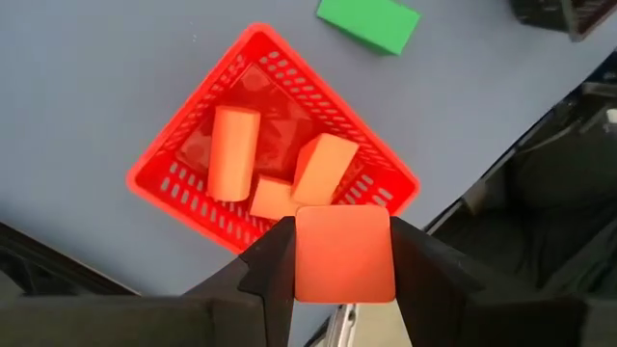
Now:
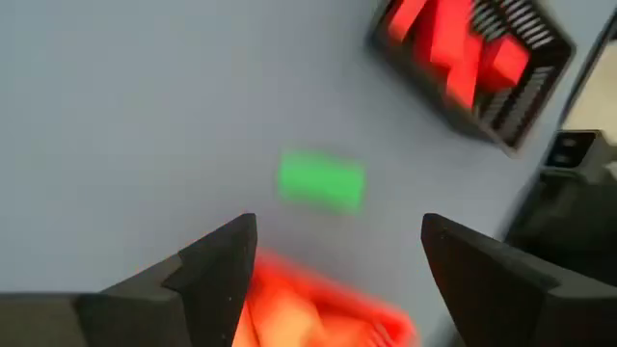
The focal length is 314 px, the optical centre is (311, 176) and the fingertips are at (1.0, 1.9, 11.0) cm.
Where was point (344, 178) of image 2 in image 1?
[397, 17]
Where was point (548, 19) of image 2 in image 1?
out of view
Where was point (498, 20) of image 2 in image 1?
out of view
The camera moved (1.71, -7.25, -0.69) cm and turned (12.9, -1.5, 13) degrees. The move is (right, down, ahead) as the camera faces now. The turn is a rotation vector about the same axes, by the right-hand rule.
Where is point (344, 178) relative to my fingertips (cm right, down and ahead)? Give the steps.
In image 1: (397, 17)
Lens distortion: small
With the camera's turn undone = (397, 17) rotated by (-12.9, 1.5, -13) degrees = (371, 82)
Parallax in y = 82 - 178 = -96 px
Pixels from centre = 82 - 176 = -94 px
Depth = (focal length · move down - pixels from centre · move ahead) / parallax = (314 · (-7.25) - (-94) · (-0.69)) / (-96) = (-2276.5 - 64.86) / (-96) = -2341.36 / (-96) = 24.4 cm
Right of the camera = (x - centre x) · depth / focal length = (344 - 311) · 24.4 / 314 = 2.6 cm
Down from the camera = (y - centre y) · depth / focal length = (178 - 176) · 24.4 / 314 = 0.2 cm
Offset = (right, down, depth) - fingertips = (2.6, 0.2, 24.4) - (1.0, 1.9, 11.0) = (1.6, -1.7, 13.4) cm
Between the fingers? no
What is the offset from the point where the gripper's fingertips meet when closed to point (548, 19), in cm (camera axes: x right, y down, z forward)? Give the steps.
In image 1: out of view, so can't triangulate
Depth ≈ 24.1 cm
Right of the camera ≈ 18.5 cm
Down from the camera ≈ -12.2 cm
Offset = (right, down, depth) - fingertips = (18.5, -12.2, 24.1) - (1.0, 1.9, 11.0) = (17.5, -14.1, 13.1) cm
Between the fingers? no
